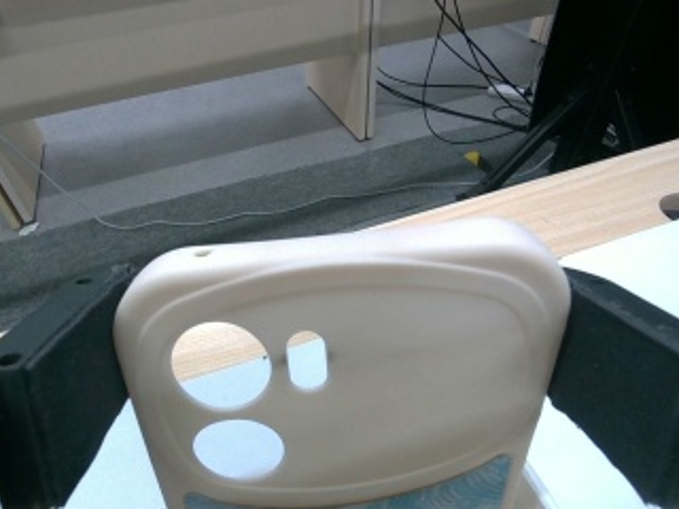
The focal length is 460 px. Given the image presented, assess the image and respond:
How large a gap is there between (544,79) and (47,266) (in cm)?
151.9

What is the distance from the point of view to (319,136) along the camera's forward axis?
179.4 cm

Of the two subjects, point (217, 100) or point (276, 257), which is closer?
point (276, 257)

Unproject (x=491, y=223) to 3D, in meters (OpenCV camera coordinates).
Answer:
(0.027, -0.005, 0.084)

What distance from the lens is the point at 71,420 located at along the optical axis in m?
0.067

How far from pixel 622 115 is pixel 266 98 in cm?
137.6

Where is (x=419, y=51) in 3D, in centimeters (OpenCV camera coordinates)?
(37.3, -96.4, 222.8)

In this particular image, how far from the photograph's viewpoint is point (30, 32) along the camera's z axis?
113.1 centimetres

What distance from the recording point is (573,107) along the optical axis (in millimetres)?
1334

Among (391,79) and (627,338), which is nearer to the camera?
(627,338)

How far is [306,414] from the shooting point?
0.287 ft

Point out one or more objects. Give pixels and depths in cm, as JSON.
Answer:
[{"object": "cream phone case", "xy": [378, 319], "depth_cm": 8.1}]

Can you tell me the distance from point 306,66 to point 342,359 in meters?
2.177

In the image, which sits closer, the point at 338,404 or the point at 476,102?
the point at 338,404

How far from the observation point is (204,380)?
246 mm

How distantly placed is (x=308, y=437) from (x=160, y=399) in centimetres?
2.9

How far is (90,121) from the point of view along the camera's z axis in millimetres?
1975

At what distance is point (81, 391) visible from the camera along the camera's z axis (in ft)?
0.228
